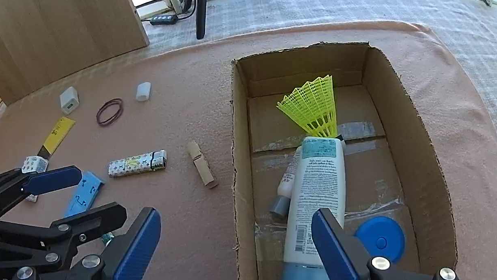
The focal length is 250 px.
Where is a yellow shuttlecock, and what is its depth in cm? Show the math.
Location: (313, 107)
Edge pixels: (283, 113), (336, 105)
Size in pixels = sqrt((336 - 283)**2 + (113 - 105)**2) = 54 px
True size ~ 5.4 cm
Depth = focal length * true size / size in pixels = 250 * 5.4 / 54 = 25.0 cm
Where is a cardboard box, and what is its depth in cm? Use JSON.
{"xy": [428, 149], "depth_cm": 17.1}
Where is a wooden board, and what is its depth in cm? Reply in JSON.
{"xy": [47, 5], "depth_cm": 34.9}
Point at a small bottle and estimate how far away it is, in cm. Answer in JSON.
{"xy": [285, 188], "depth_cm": 22.5}
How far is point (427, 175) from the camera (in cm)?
17.3
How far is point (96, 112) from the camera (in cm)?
37.8
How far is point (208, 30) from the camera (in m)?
0.429
